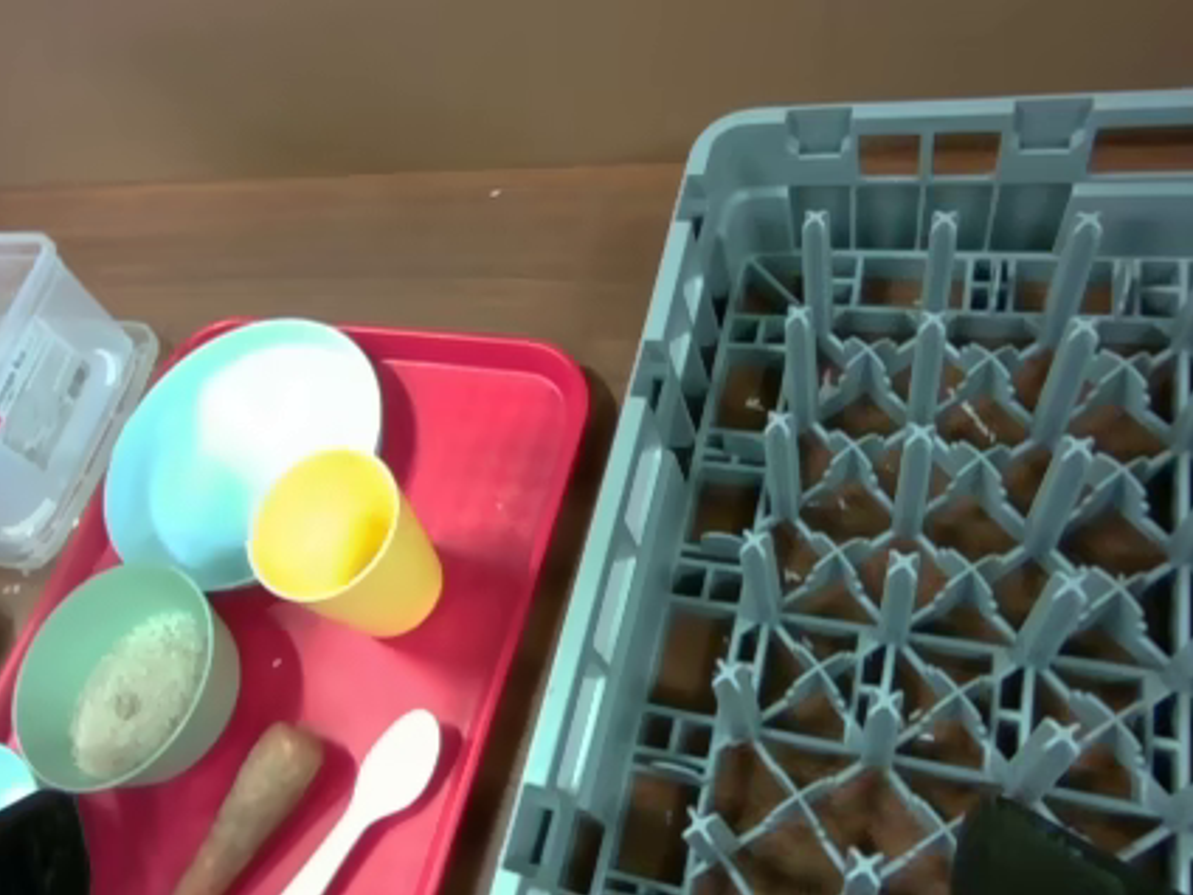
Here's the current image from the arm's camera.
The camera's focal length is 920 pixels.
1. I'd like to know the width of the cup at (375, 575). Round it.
7 centimeters, roughly.
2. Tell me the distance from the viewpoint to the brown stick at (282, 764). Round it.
Depth: 42 centimeters.
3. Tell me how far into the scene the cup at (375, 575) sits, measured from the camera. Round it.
40 centimeters, roughly.
